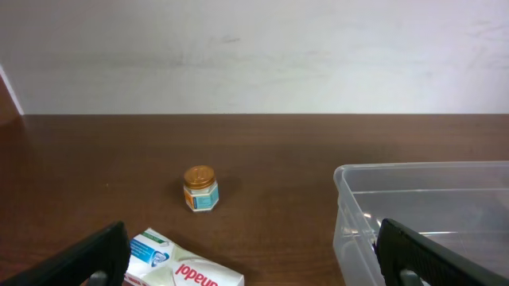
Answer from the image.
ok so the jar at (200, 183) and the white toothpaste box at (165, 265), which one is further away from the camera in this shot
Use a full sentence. Between the white toothpaste box at (165, 265) and the jar at (200, 183), the one that lies farther from the camera is the jar.
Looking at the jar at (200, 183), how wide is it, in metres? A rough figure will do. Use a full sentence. The physical width of the jar at (200, 183) comes out to 0.04m.
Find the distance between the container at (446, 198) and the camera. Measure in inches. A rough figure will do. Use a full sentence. The container at (446, 198) has a depth from the camera of 11in.
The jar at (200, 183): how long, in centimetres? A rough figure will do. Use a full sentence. The longest visible dimension of the jar at (200, 183) is 6cm.
